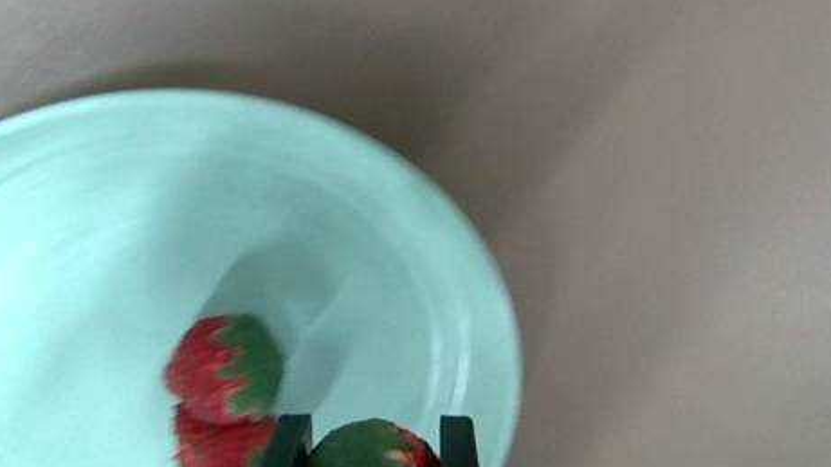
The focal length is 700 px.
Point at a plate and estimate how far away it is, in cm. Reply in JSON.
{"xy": [24, 278], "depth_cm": 19.1}
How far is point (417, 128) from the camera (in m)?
0.21
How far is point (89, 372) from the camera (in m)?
0.20
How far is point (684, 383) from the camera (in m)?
0.27
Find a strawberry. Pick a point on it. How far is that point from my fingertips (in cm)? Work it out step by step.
Where the fingertips would meet: at (372, 456), depth ≈ 16.4 cm
Strawberry: at (224, 372), depth ≈ 19.6 cm
Forward = object depth - fingertip depth = 19.6 - 16.4 = 3.2 cm
Right of the fingertips ≈ -4.4 cm
Down from the fingertips ≈ -1.2 cm
Distance = sqrt(forward^2 + right^2 + down^2) = sqrt(3.2^2 + (-4.4)^2 + (-1.2)^2) = 5.6 cm
